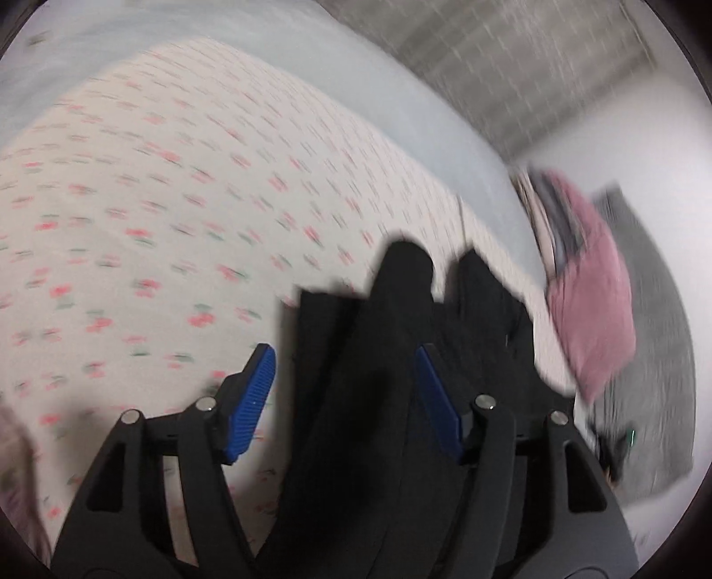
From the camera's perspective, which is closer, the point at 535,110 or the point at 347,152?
the point at 347,152

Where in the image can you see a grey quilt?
(658, 338)

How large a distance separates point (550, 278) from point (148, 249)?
112.9 centimetres

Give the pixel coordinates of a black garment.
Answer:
[391,356]

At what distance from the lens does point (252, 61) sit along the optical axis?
1.216 ft

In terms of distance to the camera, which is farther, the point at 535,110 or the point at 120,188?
the point at 535,110

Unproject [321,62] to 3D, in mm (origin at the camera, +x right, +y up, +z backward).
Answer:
(-58, 545, -519)

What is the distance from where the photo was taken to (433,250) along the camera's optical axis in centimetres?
40.5

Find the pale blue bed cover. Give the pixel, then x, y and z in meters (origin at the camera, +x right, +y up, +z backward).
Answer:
[400, 102], at (0.161, 0.521, -0.662)

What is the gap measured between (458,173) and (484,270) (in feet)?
1.25

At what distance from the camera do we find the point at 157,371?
0.16 metres

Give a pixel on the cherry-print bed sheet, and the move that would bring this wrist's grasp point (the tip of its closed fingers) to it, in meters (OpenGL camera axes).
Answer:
[155, 214], offset (-0.172, 0.097, -0.071)

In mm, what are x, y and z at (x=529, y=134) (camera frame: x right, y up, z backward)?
(1678, 1344, -1811)

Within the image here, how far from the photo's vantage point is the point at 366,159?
413 mm

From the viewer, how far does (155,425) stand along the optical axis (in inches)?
2.51

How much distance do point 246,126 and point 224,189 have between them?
0.12 m

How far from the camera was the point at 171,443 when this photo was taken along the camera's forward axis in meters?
0.06

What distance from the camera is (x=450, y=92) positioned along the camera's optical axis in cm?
177.0

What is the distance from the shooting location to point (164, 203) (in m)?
0.21

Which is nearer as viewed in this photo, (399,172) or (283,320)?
(283,320)

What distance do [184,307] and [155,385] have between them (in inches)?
2.64
